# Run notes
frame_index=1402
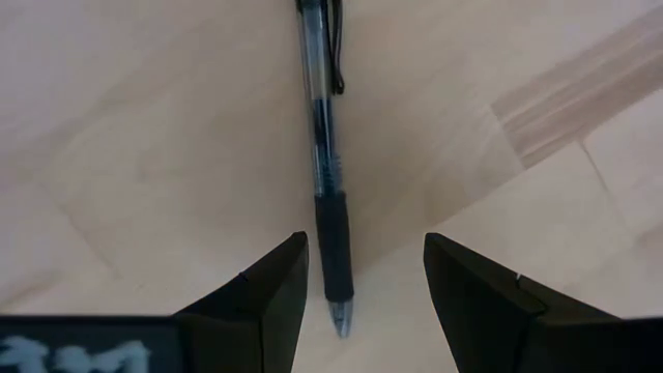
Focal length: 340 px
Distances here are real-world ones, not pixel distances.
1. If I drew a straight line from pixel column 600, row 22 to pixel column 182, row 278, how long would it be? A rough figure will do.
18 centimeters
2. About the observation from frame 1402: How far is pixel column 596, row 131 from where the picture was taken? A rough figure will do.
12 centimeters
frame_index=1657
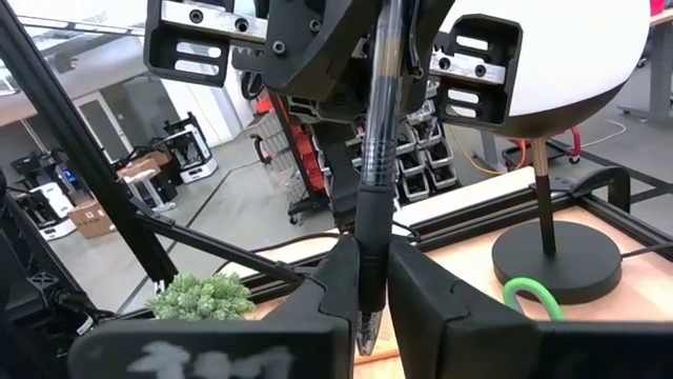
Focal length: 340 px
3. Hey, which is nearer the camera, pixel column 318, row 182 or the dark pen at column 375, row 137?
The dark pen at column 375, row 137
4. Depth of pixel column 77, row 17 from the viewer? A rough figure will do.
410 centimeters
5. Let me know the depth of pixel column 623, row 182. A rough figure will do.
56 centimeters
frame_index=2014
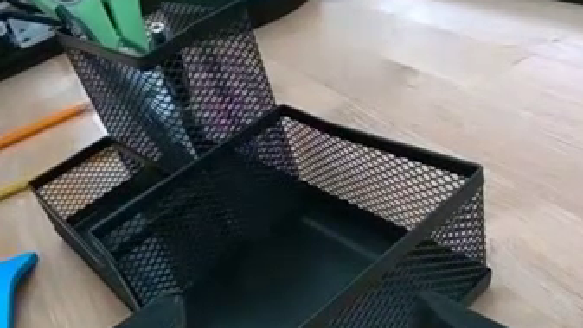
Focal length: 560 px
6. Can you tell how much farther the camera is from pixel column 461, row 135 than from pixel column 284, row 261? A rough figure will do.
5 centimeters
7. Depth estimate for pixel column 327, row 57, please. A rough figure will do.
42 centimeters
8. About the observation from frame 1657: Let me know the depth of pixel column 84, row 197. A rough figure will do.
449 centimeters
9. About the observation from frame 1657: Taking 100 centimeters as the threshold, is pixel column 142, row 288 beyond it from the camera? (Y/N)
Y
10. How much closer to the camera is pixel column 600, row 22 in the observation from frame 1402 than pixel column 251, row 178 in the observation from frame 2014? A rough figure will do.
14 centimeters
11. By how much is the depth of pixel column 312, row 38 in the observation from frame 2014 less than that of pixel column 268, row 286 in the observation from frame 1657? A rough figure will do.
18 centimeters
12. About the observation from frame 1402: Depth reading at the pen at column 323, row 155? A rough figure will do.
12 centimeters
